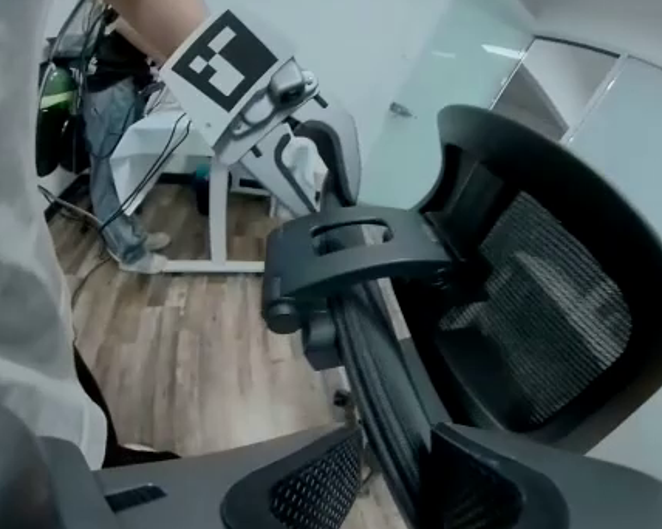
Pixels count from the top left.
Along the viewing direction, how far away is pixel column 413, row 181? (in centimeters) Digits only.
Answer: 197.1
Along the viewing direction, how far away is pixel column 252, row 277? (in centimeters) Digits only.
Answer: 116.6
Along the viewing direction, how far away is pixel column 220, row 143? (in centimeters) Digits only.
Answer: 20.2
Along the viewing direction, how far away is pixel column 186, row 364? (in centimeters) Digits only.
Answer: 78.6
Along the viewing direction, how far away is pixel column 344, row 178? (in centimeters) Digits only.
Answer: 23.3
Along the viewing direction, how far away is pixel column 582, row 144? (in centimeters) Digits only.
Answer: 82.6
